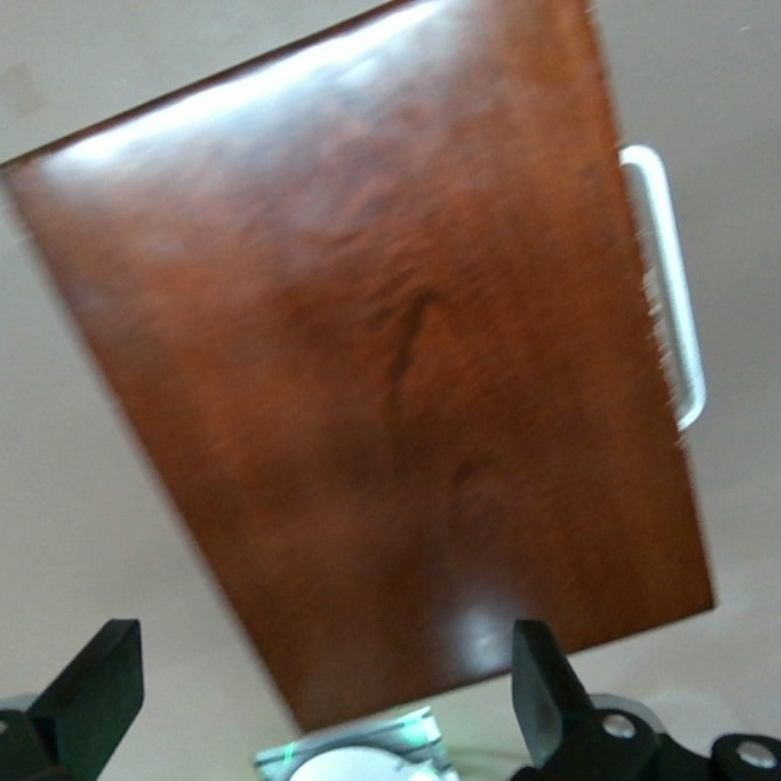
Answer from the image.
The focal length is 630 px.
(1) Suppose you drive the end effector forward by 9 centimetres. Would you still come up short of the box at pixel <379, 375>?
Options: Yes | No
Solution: Yes
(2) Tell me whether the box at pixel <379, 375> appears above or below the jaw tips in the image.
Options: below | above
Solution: above
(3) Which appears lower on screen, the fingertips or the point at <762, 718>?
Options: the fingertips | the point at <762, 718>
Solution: the point at <762, 718>
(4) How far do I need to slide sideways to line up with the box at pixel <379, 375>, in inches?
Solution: 0.6 inches to the right.
